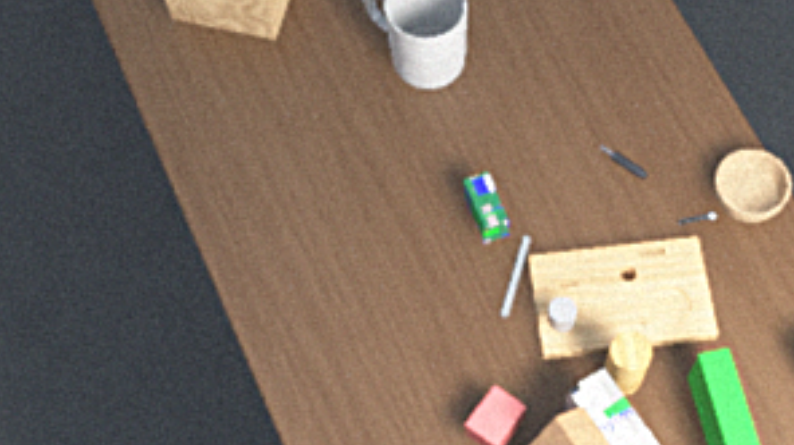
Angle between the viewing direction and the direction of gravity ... 27°
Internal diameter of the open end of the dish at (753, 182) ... 0.064 meters
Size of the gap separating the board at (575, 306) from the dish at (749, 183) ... 0.038 meters
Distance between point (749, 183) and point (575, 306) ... 0.223 meters
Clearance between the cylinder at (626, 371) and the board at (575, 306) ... 0.008 meters
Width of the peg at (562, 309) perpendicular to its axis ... 0.024 meters
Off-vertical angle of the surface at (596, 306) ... 90°
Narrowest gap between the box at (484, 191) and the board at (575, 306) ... 0.031 meters
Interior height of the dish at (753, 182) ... 0.022 meters
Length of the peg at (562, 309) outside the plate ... 0.024 meters
